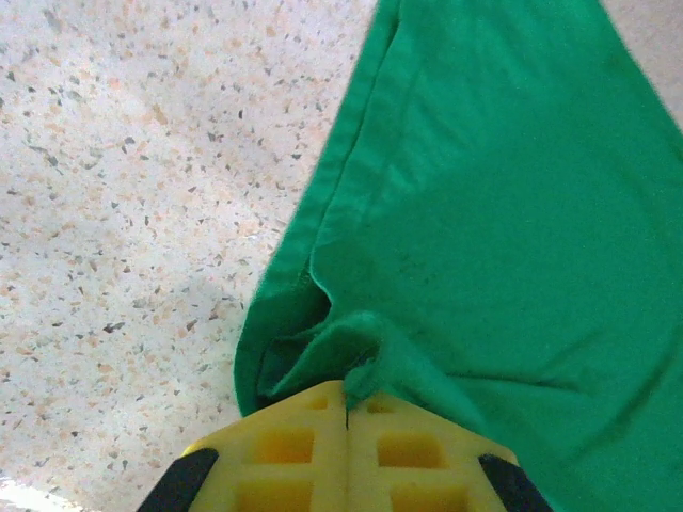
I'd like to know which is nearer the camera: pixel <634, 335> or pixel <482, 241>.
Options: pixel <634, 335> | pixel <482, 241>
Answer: pixel <482, 241>
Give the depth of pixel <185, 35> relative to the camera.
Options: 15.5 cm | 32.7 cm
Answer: 15.5 cm
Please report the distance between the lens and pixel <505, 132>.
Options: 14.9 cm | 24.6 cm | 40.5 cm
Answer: 24.6 cm
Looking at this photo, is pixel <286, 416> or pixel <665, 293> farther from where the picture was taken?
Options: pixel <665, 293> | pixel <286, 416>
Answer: pixel <665, 293>
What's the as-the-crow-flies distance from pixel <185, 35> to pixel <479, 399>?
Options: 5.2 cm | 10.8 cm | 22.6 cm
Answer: 22.6 cm
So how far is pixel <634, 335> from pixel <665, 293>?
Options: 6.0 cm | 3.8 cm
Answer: 6.0 cm
